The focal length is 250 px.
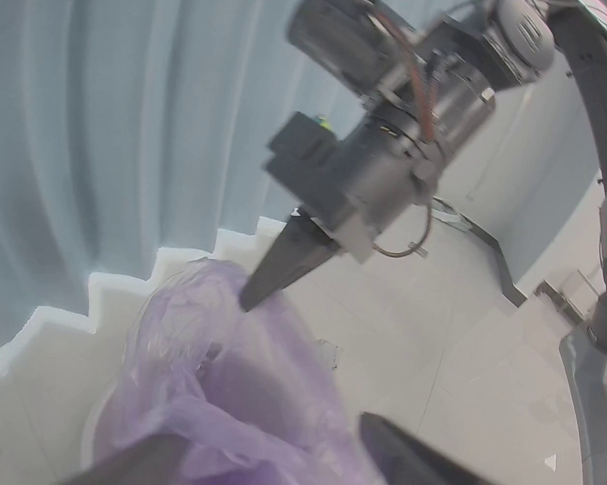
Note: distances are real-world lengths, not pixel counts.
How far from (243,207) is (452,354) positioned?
2.817 ft

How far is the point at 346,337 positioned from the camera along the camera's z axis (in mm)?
664

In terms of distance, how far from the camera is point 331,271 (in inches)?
35.56

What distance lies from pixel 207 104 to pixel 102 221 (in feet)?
1.10

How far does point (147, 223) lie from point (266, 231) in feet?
1.71

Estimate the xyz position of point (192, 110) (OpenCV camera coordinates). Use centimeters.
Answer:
(-22.9, -29.6, 49.5)

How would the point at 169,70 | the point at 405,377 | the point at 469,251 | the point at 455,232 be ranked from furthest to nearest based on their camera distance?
the point at 455,232, the point at 469,251, the point at 405,377, the point at 169,70

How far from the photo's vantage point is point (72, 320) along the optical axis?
1.325 ft

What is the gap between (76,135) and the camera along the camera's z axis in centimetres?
34.1

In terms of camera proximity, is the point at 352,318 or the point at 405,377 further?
the point at 352,318

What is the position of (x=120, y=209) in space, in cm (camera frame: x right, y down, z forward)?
(-37.0, -8.2, 44.2)

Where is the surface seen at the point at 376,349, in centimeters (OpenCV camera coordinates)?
(21.2, 29.4, 66.2)

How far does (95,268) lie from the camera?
0.50 metres

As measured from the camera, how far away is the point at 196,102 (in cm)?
48.8

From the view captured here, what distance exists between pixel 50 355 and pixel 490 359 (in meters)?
1.38

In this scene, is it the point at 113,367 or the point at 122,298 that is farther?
the point at 122,298

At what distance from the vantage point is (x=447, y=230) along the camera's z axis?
6.425 ft

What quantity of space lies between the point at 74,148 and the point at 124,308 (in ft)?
1.21

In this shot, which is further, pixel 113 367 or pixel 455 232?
pixel 455 232

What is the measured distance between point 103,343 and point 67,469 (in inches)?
10.33

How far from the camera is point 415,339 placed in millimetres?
759

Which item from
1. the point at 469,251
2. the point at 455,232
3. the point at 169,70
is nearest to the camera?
the point at 169,70

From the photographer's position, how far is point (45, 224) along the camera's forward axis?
28.0 cm
